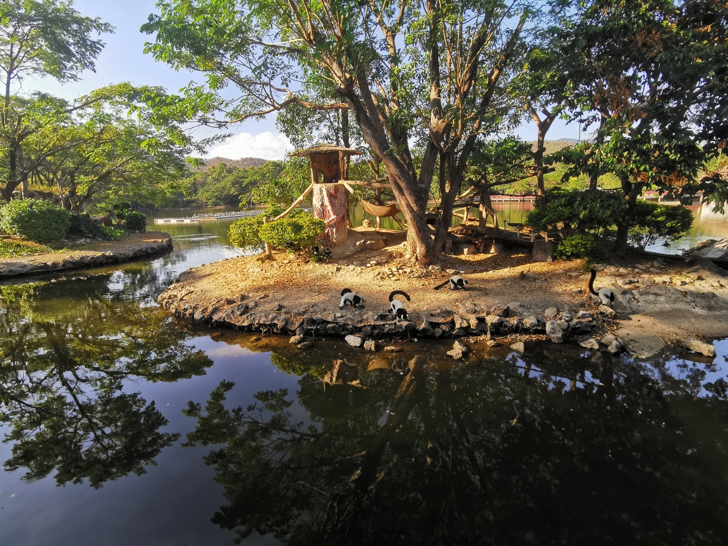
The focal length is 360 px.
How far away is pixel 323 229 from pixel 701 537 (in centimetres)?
906

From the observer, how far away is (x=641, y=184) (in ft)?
25.5

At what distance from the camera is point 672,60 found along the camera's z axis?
251 inches

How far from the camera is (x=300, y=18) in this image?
6879 millimetres

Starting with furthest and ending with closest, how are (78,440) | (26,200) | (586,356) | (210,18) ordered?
(26,200) → (210,18) → (586,356) → (78,440)

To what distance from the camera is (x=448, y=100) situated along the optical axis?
8961 mm

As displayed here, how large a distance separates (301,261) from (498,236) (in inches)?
233

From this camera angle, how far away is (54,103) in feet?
54.7

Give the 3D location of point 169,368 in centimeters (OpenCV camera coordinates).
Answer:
(-324, 159, 596)

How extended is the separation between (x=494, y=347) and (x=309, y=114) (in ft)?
32.1

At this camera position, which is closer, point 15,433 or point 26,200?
point 15,433

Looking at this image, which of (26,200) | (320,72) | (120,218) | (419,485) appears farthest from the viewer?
(120,218)

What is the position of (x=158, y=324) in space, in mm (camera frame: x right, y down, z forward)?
(-4562, 1146, 7969)

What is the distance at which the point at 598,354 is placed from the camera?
5.68 m

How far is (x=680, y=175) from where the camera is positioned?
22.9 ft

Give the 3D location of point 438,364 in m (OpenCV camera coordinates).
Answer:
(1.16, 1.43, 5.61)

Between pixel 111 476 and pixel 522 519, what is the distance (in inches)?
156

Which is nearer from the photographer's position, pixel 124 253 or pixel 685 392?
pixel 685 392

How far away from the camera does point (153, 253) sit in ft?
58.4

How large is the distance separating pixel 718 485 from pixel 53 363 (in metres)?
9.13

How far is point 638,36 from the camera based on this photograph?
21.9 feet

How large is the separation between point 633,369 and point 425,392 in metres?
3.11

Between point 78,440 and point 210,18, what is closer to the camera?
point 78,440
